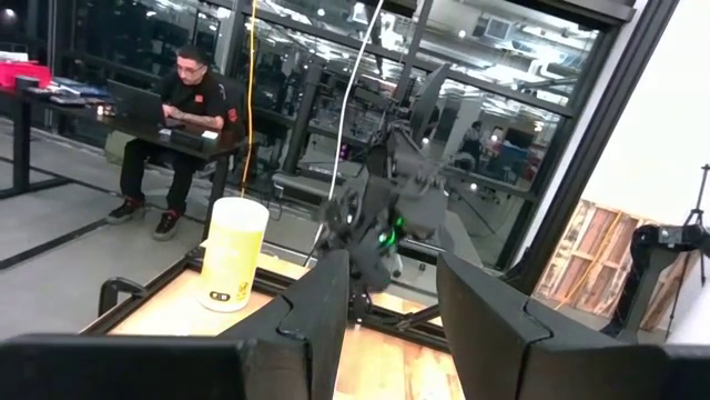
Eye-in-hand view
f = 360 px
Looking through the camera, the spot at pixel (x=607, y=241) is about 330 cm away.
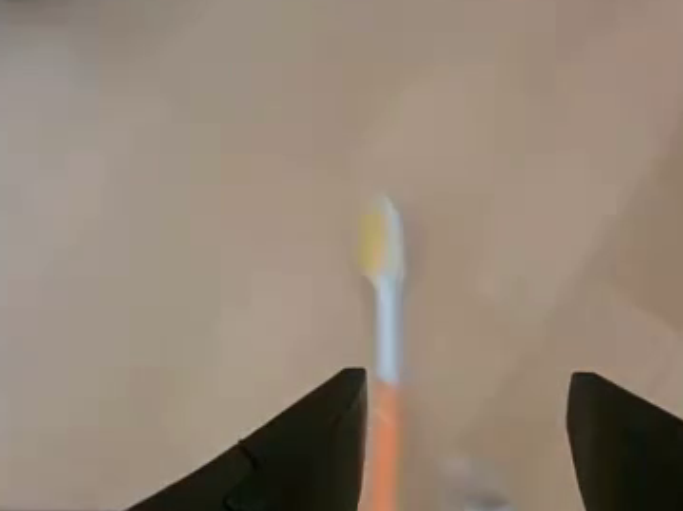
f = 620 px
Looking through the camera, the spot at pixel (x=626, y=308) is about 23 cm away.
